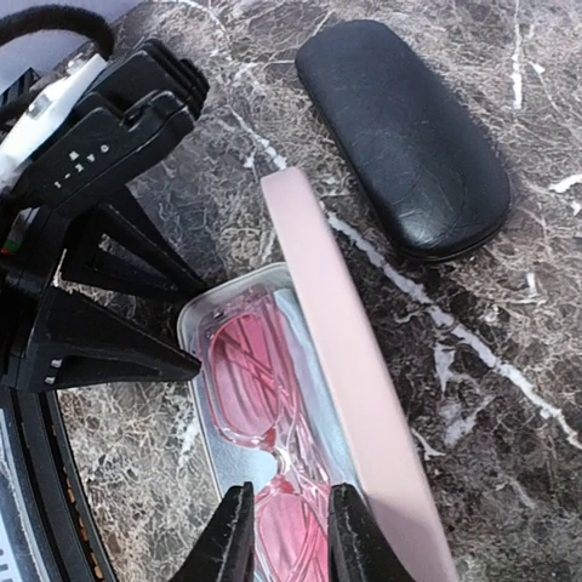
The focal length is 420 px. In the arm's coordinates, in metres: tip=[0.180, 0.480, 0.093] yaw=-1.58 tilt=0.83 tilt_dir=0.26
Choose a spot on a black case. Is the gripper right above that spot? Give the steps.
Black case: at (410, 146)
Spot straight below the gripper: (341, 475)
Gap right in the image ≈ 0.041 m
Gap up in the image ≈ 0.130 m
Image right, in the arm's axes = (cos(yaw), sin(yaw)) = (cos(-1.58), sin(-1.58)) = (-0.009, -1.000)
Image up, in the arm's axes = (-sin(yaw), cos(yaw)) = (1.000, -0.009)
Move = gap right × image right + gap up × image up = 0.041 × (-0.009, -1.000) + 0.130 × (1.000, -0.009) = (0.130, -0.042) m
Goal = tip + move = (0.180, 0.480) + (0.130, -0.042) = (0.310, 0.438) m
Distance to move = √(0.130² + (-0.042)²) = 0.137 m
Lined up (within 0.02 m)? 0.137 ≥ 0.02, so no
